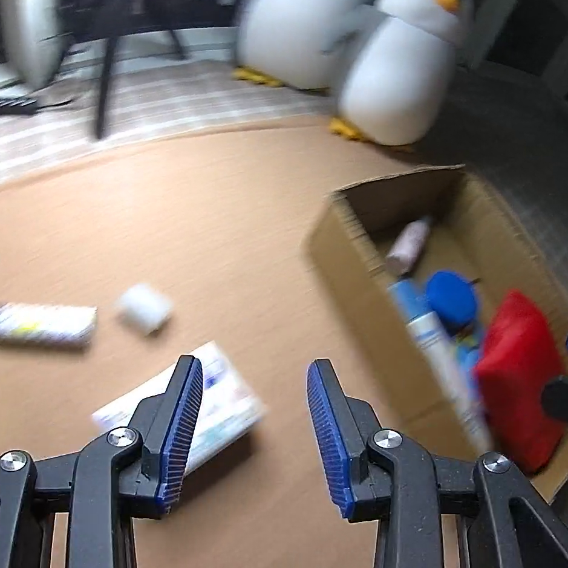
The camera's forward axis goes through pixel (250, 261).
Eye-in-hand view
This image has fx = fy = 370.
Question: pos of the patterned tube relative to cam, x right, y down, z forward, in millimetres
Answer: (-137, 35, 201)

Question: so where's the tissue pack relative to the camera? x, y, z please, in millimetres, axes x right, y down, z forward.
Answer: (-19, 77, 182)

Question: Estimate the offset from the camera to the small white roll in millimetres, expressed along x right, y down, z forward.
Answer: (-70, 23, 224)

